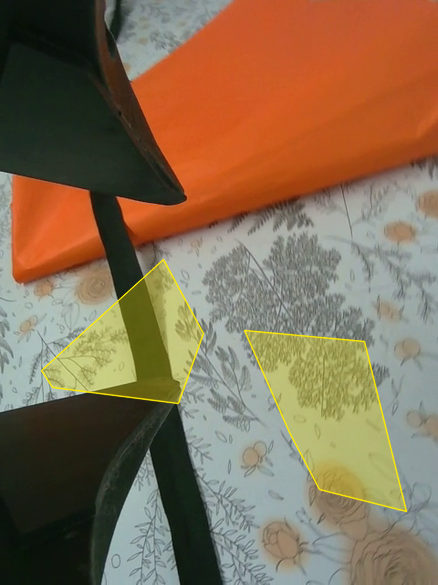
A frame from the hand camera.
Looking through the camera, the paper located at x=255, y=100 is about 31.4 cm away.
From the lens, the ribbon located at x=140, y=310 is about 27.5 cm away.
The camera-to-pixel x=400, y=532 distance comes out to 18.3 cm.
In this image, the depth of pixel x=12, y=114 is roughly 8.0 cm.
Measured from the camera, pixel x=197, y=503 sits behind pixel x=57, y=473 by 13.9 cm.
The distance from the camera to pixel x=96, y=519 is 6.3 cm.
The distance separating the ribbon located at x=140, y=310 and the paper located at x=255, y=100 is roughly 20.8 cm.
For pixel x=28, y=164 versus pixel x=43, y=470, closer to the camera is pixel x=43, y=470.
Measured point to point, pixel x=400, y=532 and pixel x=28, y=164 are 23.3 cm apart.
